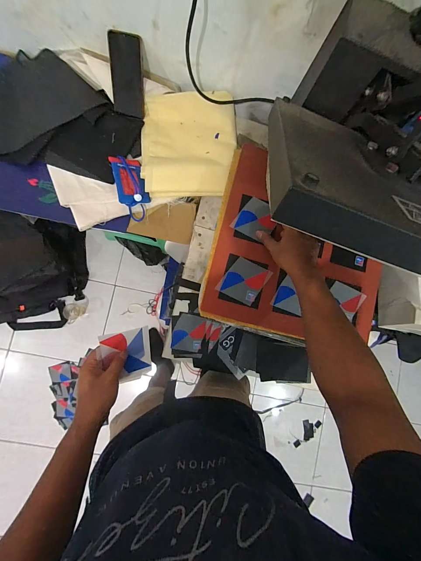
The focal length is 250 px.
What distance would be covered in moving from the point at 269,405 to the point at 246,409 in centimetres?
83.9

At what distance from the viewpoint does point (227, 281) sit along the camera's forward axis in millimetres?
521

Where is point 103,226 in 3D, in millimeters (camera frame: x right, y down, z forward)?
(-266, -134, 615)

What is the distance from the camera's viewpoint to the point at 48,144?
2.114 feet

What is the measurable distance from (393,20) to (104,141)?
2.067 ft

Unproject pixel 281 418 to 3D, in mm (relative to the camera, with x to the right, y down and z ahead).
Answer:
(370, 723, 1302)

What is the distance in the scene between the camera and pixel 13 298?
1.107 m

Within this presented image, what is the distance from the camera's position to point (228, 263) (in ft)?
1.733

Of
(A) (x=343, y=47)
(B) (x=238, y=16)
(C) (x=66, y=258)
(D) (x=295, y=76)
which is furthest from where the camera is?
(C) (x=66, y=258)

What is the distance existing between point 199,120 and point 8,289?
106.8 centimetres

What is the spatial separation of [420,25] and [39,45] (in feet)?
2.715

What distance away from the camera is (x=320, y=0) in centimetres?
43.8

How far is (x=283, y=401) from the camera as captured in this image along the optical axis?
49.90 inches

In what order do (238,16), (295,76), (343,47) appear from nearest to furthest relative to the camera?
(343,47)
(238,16)
(295,76)

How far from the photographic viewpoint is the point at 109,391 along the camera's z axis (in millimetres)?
413

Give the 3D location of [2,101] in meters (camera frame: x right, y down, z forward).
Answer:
(-0.522, -0.451, 0.624)

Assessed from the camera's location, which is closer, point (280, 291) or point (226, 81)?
point (280, 291)

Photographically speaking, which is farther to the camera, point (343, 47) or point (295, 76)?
point (295, 76)

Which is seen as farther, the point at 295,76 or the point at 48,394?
the point at 48,394

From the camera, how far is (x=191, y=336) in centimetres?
64.7

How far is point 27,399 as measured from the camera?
1193 millimetres

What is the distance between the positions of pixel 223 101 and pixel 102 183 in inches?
15.32

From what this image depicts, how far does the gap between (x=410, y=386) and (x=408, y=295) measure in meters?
1.147
